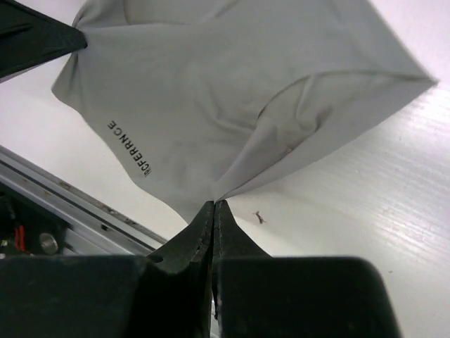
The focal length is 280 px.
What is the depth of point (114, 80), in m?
0.270
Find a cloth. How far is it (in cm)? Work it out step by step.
Position in the image: (214, 107)
Opposite edges: (77, 110), (396, 110)
Span in the image = 396 − 77 = 319 px
Actual span ≈ 29.9 cm
Depth = focal length × actual span ÷ span in the image = 280 × 29.9 ÷ 319 = 26.2 cm
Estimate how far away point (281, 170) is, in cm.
23.7
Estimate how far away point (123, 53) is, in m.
0.260
